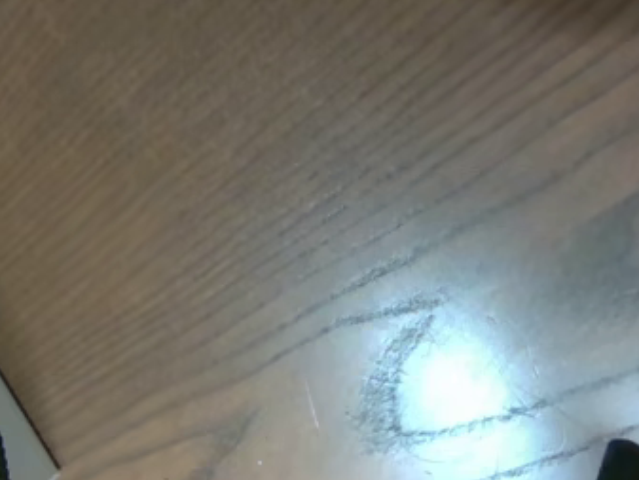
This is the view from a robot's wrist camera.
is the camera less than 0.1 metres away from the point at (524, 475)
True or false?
False.
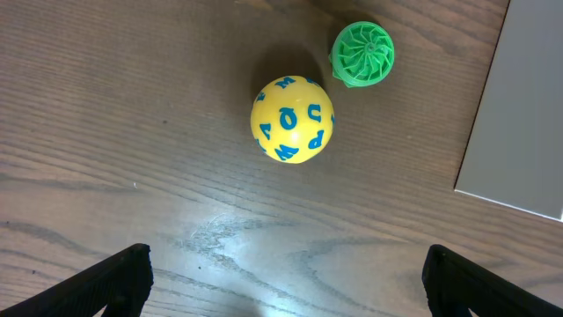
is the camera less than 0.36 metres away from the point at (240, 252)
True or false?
True.
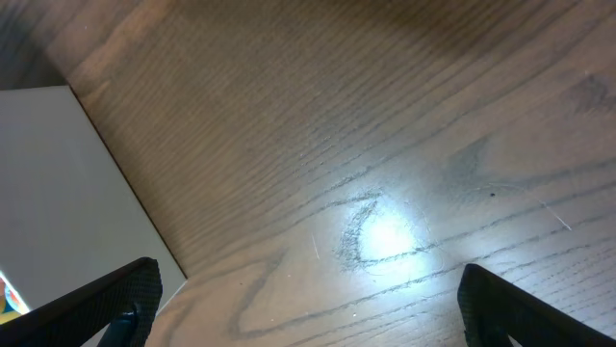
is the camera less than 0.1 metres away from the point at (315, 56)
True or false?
False.
